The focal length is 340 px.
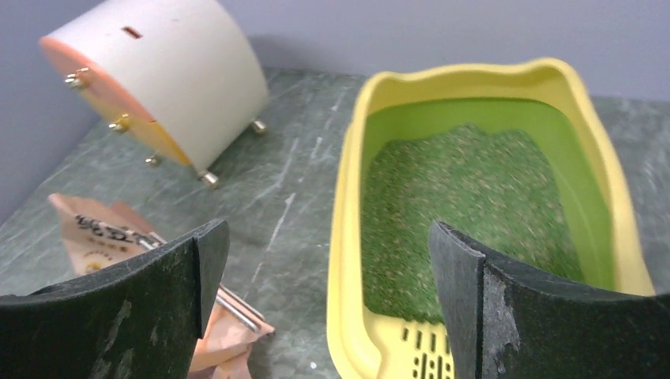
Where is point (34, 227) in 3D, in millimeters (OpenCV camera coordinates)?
(-527, 69, 582)

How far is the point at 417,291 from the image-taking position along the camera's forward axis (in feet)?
1.216

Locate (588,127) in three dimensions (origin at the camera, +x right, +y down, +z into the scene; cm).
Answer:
(23.4, -5.7, 32.1)

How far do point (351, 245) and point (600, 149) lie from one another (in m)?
0.238

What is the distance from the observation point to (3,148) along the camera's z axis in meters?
0.596

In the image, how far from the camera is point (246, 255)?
475mm

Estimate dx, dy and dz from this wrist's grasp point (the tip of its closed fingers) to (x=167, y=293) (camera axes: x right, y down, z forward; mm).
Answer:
(-45, 12, -50)

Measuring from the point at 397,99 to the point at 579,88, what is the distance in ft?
0.637

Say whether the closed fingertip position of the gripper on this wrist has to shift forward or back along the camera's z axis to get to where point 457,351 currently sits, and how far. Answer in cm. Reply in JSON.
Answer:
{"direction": "back", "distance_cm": 3.5}

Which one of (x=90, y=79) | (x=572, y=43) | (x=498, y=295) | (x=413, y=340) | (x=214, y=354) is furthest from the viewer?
(x=572, y=43)

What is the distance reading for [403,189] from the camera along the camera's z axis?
45.6 centimetres

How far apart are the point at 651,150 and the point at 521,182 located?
191 millimetres

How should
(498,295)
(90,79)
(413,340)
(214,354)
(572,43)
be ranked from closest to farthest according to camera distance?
1. (498,295)
2. (413,340)
3. (214,354)
4. (90,79)
5. (572,43)

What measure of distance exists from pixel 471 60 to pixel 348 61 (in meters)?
0.214

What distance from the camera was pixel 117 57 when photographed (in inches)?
14.66

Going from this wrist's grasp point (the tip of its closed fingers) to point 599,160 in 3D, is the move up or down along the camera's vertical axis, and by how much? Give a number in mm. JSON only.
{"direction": "up", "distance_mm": 43}

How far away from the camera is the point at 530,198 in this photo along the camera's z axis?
0.418 m

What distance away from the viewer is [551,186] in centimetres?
42.5

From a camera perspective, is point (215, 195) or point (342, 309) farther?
point (215, 195)

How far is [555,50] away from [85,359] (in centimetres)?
59.9

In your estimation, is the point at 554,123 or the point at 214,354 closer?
the point at 214,354

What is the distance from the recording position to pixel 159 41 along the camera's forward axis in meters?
0.394

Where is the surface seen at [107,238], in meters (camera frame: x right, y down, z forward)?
(-0.242, 0.052, 0.350)

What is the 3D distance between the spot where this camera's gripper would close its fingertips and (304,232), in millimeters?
336

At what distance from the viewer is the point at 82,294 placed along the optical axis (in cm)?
6.9

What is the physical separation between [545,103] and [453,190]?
0.153 m

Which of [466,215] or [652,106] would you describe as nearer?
[466,215]
